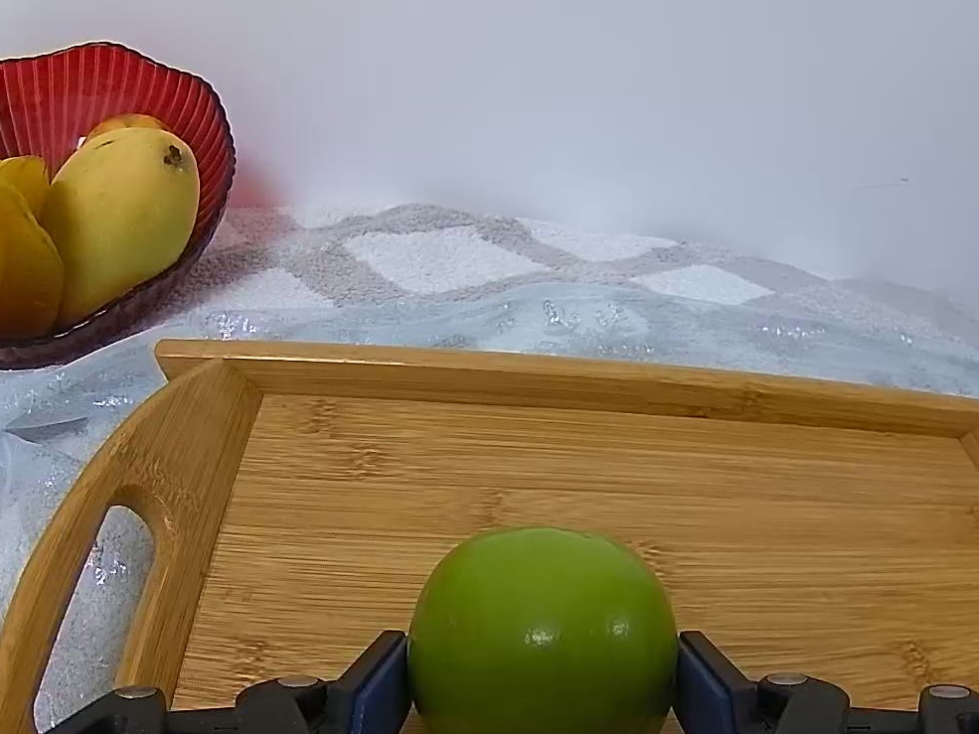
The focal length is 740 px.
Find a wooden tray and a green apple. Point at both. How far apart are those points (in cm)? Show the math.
Wooden tray: pixel (879, 541), depth: about 24.6 cm
Green apple: pixel (542, 645), depth: about 12.5 cm
Gap across the image: about 12.0 cm
Depth gap = 24.6 - 12.5 = 12.1 cm
Total distance = sqrt(gap across the image^2 + depth gap^2) = sqrt(12.0^2 + 12.1^2) = 17.0 cm
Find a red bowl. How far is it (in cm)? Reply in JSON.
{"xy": [40, 102], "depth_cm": 32.7}
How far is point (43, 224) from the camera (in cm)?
25.9
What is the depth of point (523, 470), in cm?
25.0
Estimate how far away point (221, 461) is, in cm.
22.7
